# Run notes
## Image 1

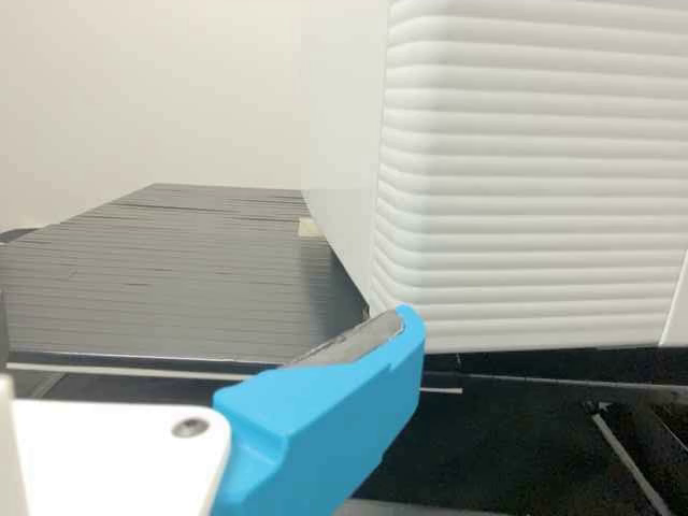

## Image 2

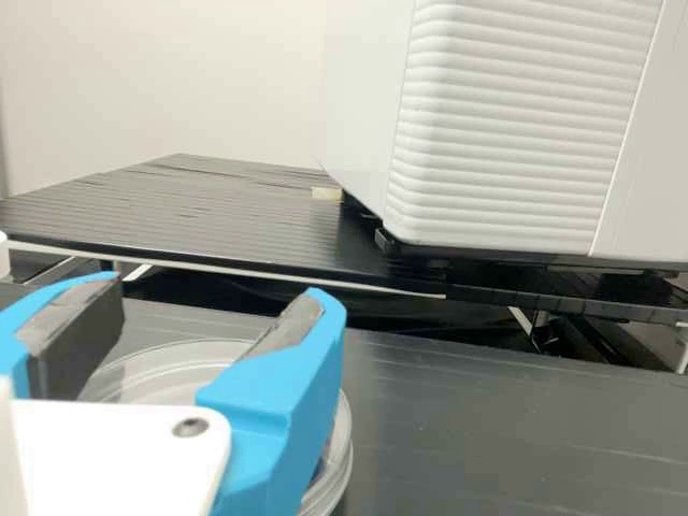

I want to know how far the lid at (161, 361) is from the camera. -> 0.188 m
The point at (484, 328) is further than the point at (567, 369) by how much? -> 0.392 m
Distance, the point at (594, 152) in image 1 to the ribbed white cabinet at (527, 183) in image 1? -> 0.027 m
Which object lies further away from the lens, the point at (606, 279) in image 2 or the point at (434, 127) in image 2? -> the point at (606, 279) in image 2
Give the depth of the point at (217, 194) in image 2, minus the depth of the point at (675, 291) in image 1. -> 0.341 m
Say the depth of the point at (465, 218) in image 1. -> 0.185 m
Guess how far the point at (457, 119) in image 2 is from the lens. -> 0.265 m
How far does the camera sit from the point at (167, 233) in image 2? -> 0.392 m
